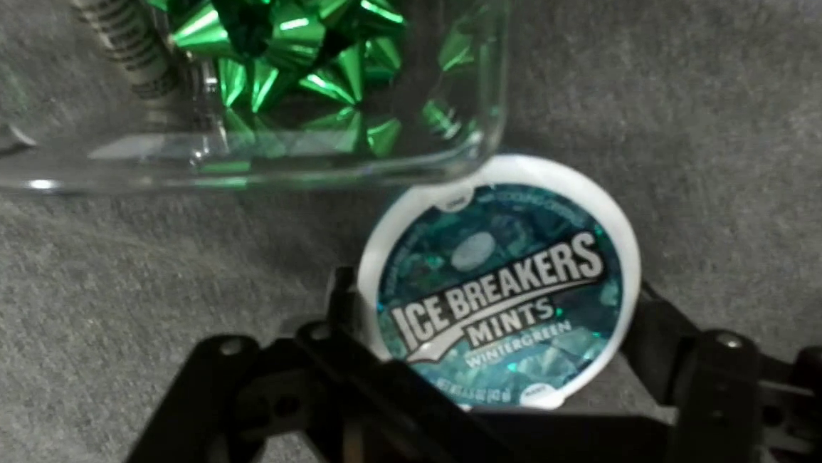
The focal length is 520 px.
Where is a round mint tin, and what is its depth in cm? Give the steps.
Location: (499, 281)
Edge pixels: (388, 210), (618, 347)
Apparent size = √((618 - 388)² + (347 - 210)²) = 268 px
Physical size ≈ 7.8 cm
Distance = focal length · physical size / apparent size = 520 · 7.8 / 268 = 15.1 cm
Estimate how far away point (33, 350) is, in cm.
19.0
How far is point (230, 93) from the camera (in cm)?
14.4
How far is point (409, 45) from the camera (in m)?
0.15
